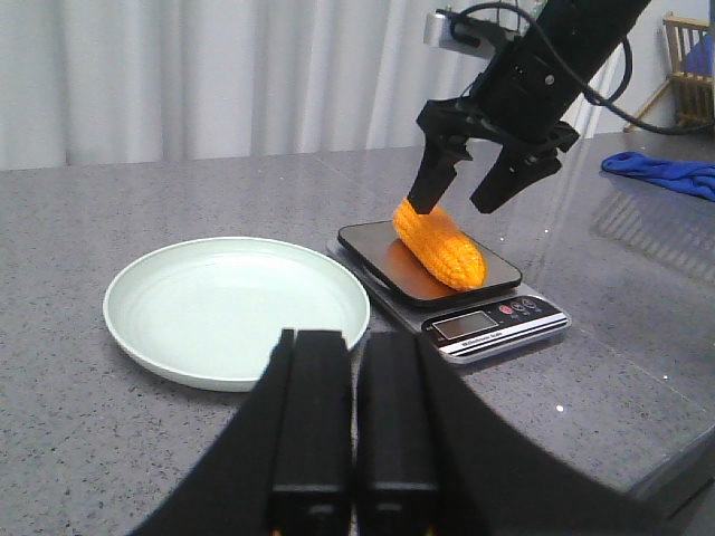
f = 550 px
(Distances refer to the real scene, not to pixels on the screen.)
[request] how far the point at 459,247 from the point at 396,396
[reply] Approximately 14.8 in.
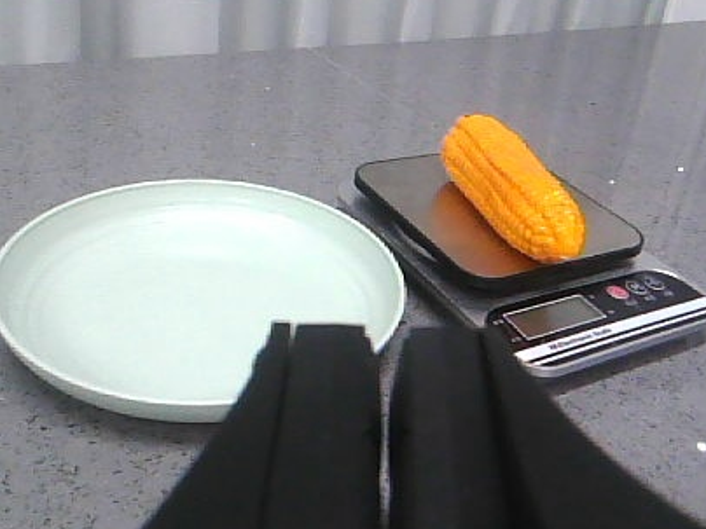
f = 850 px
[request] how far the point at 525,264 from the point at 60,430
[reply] Approximately 9.5 in.
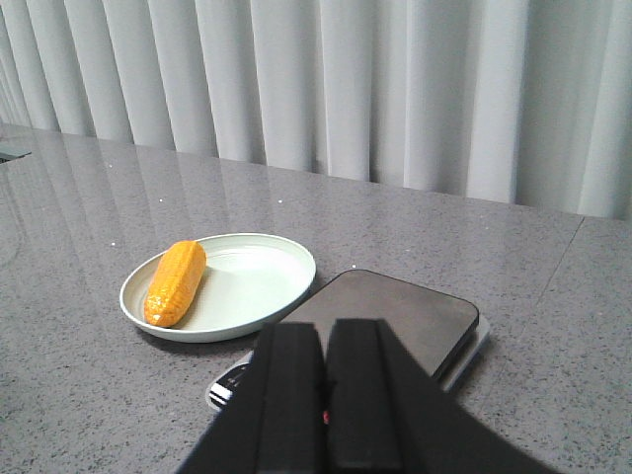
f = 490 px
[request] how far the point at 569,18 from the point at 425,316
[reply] Approximately 17.8 in.
